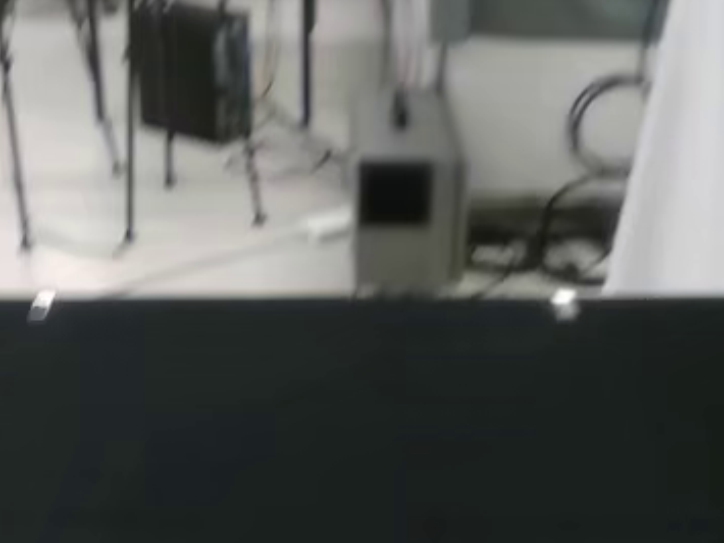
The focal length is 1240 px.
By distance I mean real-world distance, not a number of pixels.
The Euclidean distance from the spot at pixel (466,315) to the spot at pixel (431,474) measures 0.26 meters.
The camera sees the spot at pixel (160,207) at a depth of 3.36 meters.
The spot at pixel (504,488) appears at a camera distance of 0.97 meters.
